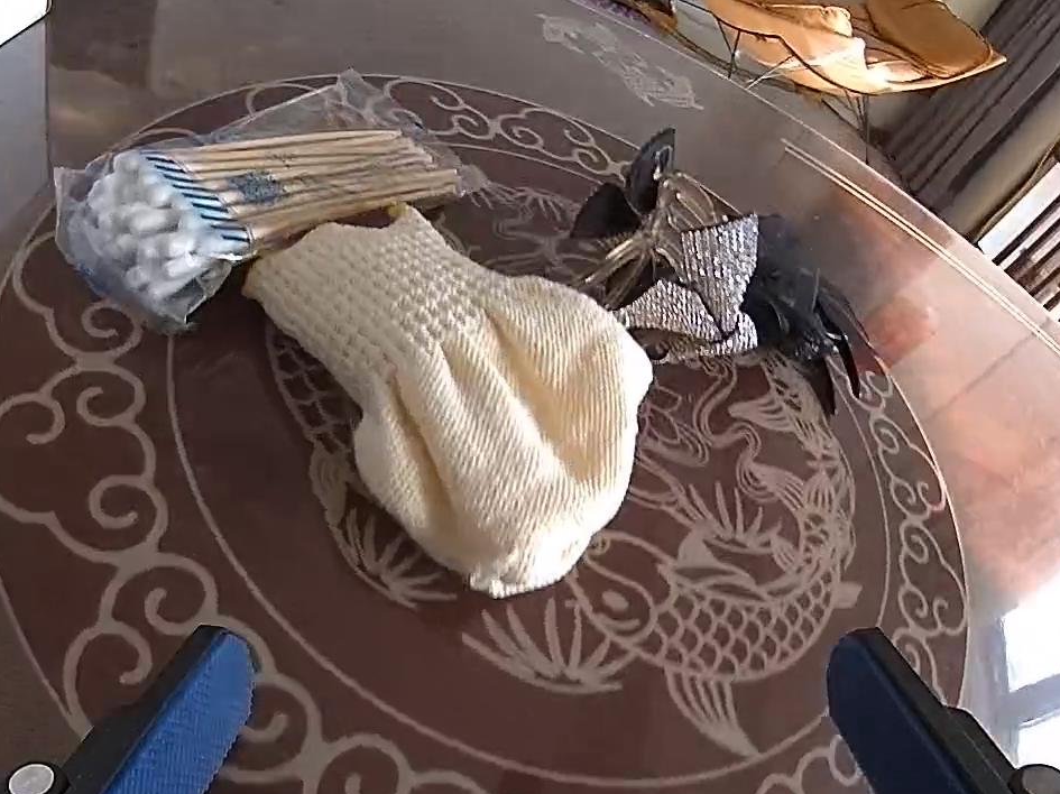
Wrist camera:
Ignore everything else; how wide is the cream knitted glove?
5.5 cm.

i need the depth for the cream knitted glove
13.1 cm.

